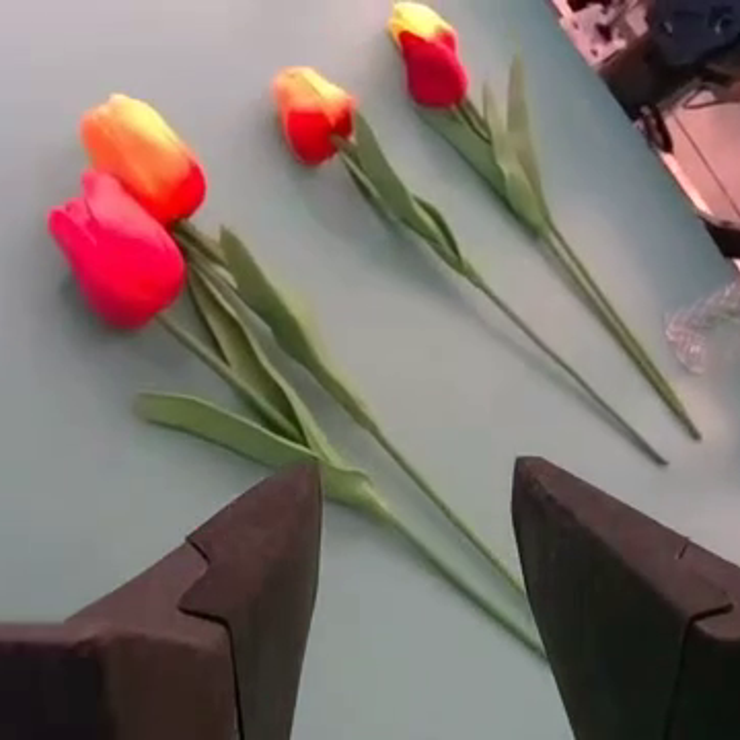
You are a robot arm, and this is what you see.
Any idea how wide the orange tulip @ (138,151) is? Approximately 2.4 cm.
